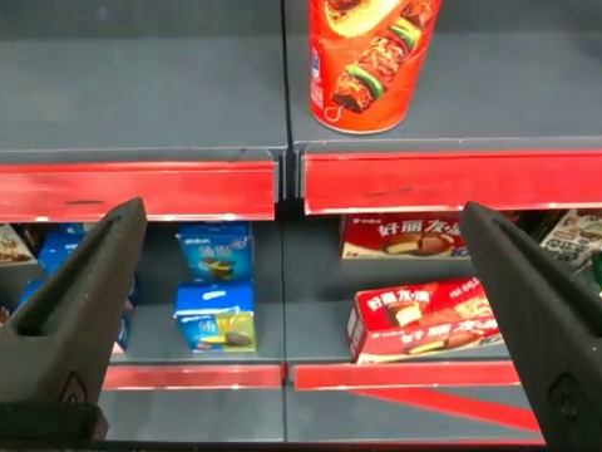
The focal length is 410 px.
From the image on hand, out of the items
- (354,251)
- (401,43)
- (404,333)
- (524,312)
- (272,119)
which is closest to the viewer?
(524,312)

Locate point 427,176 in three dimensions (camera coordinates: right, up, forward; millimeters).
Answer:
(83, 33, 275)

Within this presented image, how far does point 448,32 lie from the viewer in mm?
351

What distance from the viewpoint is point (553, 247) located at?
64.3 cm

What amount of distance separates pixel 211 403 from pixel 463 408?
19.99 inches

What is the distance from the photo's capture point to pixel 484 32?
35.1 centimetres

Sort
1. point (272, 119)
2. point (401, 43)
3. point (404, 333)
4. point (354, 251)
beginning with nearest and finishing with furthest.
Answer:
point (401, 43), point (272, 119), point (404, 333), point (354, 251)

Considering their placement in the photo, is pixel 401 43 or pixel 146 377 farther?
pixel 146 377

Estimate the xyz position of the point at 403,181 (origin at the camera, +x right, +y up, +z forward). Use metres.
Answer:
(0.067, 0.030, 0.276)

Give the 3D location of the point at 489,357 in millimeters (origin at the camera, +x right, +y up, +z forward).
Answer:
(268, -187, 598)

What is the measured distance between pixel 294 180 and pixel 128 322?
1.493ft

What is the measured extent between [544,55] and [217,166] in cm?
27.2

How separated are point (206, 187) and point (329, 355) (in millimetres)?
408

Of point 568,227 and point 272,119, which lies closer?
point 272,119

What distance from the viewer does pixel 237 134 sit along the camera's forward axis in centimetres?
27.2

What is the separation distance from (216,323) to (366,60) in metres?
0.39

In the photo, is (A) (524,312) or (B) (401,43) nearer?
(A) (524,312)

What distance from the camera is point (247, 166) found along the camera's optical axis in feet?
0.86

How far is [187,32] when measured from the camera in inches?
13.64

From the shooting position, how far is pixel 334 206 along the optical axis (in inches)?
11.04

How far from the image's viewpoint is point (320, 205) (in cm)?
27.9

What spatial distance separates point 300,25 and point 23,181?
0.25m

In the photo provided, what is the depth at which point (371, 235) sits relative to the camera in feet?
2.19
